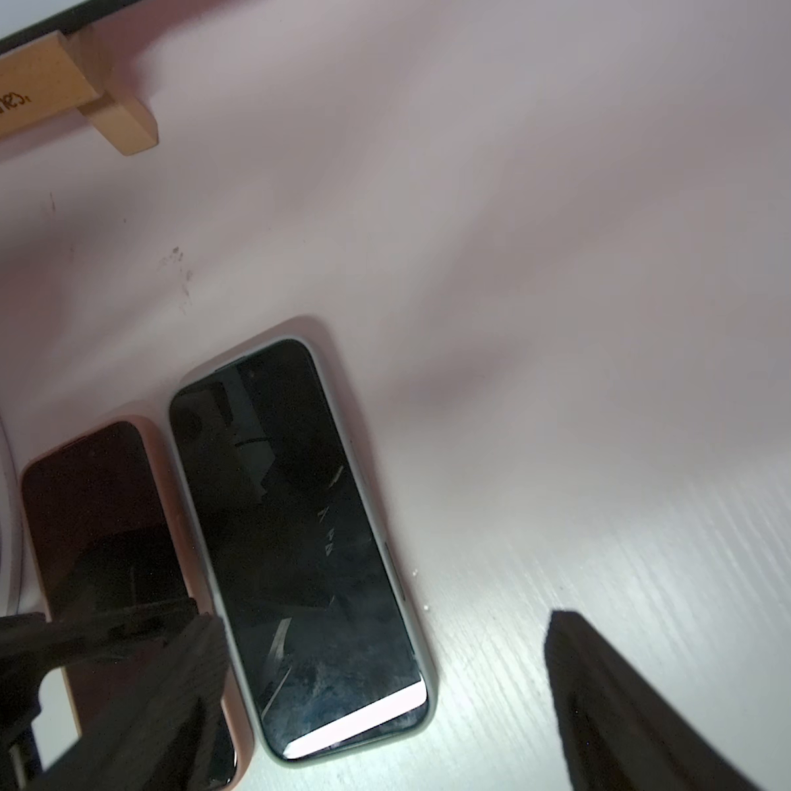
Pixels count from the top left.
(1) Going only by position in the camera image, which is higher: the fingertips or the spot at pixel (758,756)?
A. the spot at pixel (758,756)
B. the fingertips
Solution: B.
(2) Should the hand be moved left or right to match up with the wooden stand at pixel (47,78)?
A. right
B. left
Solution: B.
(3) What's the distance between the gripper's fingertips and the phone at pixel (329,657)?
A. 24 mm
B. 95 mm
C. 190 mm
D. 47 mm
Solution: B.
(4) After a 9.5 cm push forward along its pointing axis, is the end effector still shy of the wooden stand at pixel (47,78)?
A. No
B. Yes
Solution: B.
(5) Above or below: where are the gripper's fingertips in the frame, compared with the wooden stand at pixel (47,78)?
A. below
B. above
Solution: A.
